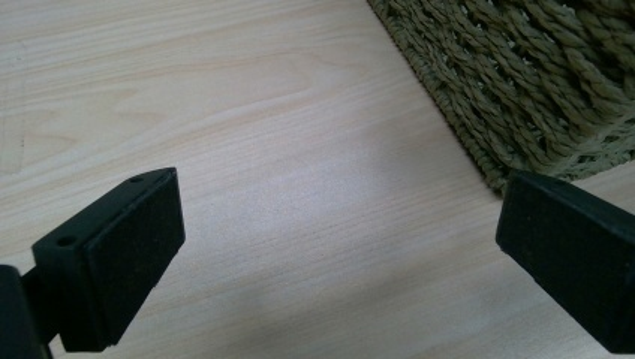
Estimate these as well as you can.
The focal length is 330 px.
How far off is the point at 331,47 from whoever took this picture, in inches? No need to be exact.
7 inches.
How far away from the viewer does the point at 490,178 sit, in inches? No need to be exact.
5 inches.
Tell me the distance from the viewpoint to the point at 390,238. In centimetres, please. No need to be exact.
13 centimetres.
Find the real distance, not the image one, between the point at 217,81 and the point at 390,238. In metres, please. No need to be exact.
0.12 metres.
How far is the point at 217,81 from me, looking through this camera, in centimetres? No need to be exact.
17 centimetres.
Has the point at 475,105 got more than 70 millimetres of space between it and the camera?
Yes.
